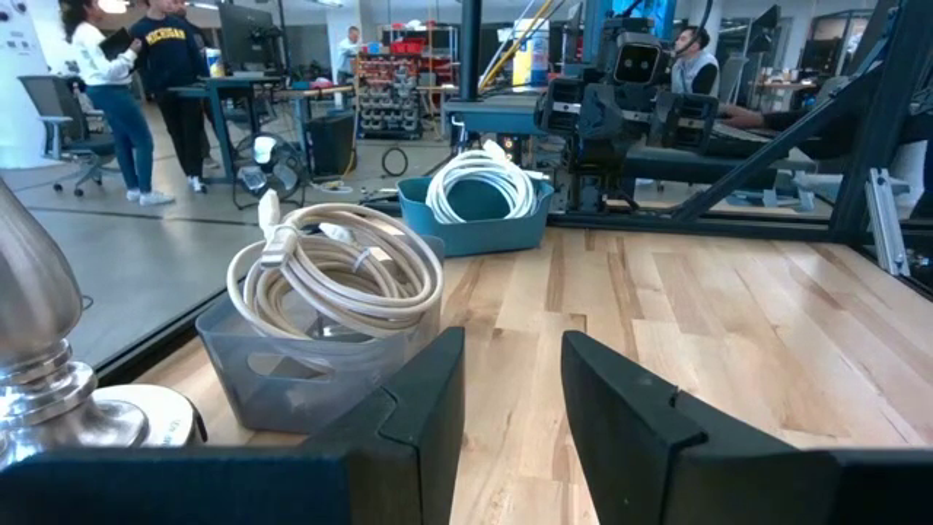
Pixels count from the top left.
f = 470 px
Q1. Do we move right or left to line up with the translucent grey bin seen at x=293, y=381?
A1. Left.

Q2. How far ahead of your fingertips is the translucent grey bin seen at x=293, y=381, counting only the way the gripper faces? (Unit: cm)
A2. About 17.3 centimeters.

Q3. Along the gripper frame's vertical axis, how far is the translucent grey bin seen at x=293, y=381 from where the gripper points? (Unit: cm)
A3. 12.4 centimeters down.

